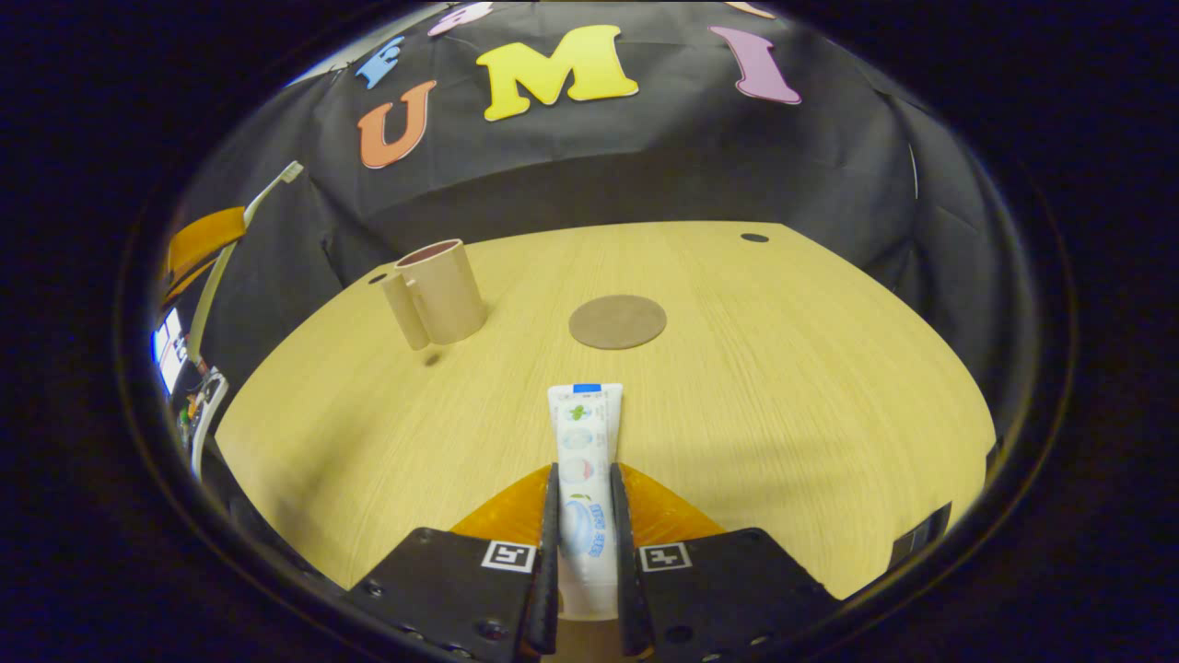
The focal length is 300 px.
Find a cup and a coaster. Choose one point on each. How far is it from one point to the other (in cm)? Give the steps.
Cup: at (441, 294), depth ~ 24.7 cm
Coaster: at (617, 321), depth ~ 26.8 cm
Offset in the image plane ~ 16.6 cm
Depth offset = 26.8 - 24.7 = 2.1 cm
Total distance = sqrt(offset in the image plane**2 + depth offset**2) = sqrt(16.6**2 + 2.1**2) = 16.7 cm
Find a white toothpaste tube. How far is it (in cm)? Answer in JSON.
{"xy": [585, 420], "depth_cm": 14.5}
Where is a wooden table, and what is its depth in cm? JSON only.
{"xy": [784, 368], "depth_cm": 18.7}
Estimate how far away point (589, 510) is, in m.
0.104
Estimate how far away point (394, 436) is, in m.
0.176
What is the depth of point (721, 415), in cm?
16.5
